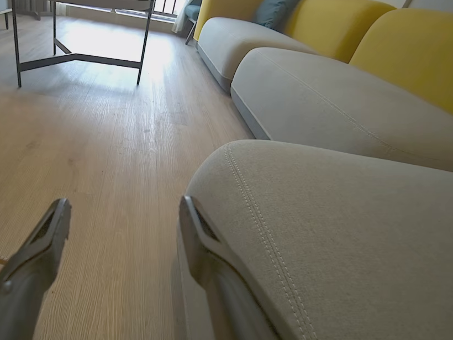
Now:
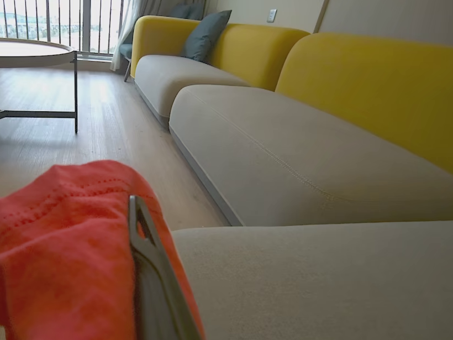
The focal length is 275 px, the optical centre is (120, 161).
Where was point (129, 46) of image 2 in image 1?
[196, 7]
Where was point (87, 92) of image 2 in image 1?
[147, 49]
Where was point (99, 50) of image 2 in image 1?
[164, 10]
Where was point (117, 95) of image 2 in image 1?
[177, 56]
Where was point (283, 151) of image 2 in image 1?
[353, 108]
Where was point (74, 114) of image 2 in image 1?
[139, 64]
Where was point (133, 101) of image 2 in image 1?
[193, 63]
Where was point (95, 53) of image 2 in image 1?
[160, 12]
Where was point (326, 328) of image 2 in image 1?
[380, 201]
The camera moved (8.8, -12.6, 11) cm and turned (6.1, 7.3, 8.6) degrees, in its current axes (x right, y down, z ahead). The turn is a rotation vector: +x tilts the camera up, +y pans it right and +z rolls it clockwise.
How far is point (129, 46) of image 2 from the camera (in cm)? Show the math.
Same point in image 1: (196, 7)
Lens distortion: small
Without the rotation = (196, 7) rotated by (-6.1, -7.3, -8.6) degrees = (137, 40)
Disparity in x = 137 - 129 = 8 px, too small to triangulate
Estimated depth ≈ 315.6 cm
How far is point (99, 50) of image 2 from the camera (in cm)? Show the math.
Same point in image 1: (164, 10)
Lens distortion: small
Without the rotation = (164, 10) rotated by (-6.1, -7.3, -8.6) degrees = (108, 45)
Disparity in x = 108 - 99 = 9 px, too small to triangulate
Estimated depth ≈ 364.1 cm
